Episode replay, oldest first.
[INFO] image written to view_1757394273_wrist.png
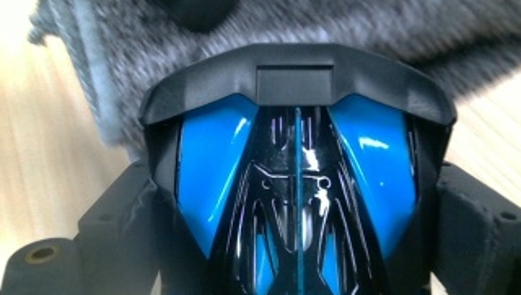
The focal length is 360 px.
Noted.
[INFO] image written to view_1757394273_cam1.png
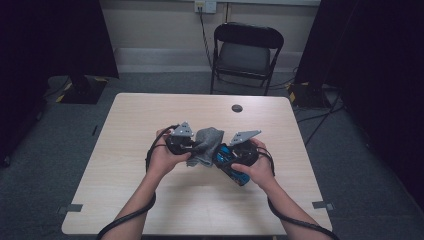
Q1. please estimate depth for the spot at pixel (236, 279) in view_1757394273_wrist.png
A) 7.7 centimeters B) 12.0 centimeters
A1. A)

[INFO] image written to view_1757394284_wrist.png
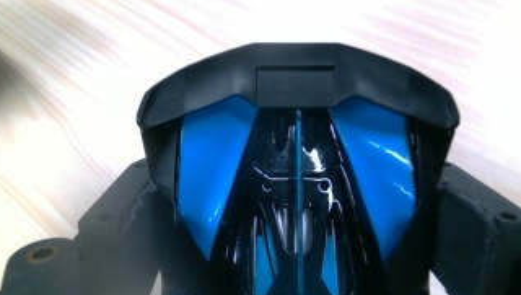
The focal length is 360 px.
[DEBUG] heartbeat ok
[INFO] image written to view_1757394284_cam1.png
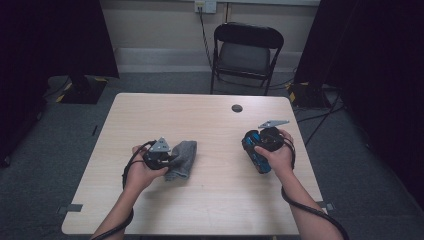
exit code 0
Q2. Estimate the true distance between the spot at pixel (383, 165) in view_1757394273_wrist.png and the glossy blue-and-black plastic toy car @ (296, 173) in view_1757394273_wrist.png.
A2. 1.8 centimeters.

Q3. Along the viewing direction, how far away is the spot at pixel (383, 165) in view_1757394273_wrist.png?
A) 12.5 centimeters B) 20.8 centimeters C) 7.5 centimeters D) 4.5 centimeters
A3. C)

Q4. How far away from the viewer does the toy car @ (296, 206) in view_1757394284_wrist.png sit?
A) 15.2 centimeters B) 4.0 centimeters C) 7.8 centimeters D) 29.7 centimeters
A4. C)

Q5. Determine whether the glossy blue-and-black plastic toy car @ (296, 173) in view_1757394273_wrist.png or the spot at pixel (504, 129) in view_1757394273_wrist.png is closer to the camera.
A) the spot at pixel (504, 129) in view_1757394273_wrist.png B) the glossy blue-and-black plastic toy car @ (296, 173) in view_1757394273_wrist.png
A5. B)

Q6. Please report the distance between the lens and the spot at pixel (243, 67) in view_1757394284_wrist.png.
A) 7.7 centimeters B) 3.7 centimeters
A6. A)

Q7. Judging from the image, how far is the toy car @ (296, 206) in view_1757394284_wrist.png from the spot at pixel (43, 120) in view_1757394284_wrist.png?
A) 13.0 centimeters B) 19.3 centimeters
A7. B)

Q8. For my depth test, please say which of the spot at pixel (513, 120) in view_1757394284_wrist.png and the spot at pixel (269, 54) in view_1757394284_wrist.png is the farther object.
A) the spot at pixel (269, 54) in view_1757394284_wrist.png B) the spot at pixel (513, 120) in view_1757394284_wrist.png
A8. B)

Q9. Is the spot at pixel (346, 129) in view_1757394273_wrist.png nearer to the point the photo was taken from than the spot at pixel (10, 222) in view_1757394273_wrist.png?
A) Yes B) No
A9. A)

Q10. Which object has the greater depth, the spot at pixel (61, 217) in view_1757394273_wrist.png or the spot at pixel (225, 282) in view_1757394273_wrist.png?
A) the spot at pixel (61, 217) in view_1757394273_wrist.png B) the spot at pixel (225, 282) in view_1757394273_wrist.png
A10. A)

